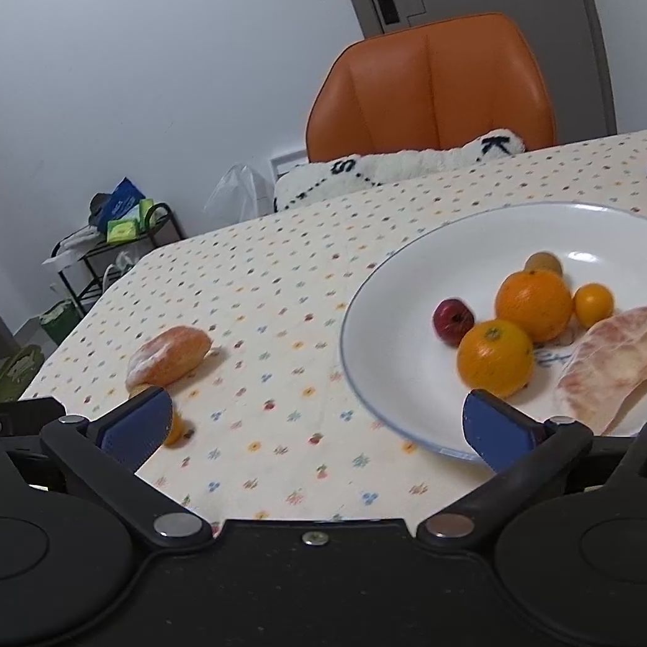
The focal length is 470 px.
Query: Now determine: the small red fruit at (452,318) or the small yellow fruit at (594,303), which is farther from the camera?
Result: The small red fruit
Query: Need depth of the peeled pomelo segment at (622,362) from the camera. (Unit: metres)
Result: 0.177 m
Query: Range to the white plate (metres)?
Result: 0.284 m
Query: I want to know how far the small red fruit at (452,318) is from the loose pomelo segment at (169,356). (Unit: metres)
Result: 0.194 m
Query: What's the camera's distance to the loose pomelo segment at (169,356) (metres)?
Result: 0.315 m
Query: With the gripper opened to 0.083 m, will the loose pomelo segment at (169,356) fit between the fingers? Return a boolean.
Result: True
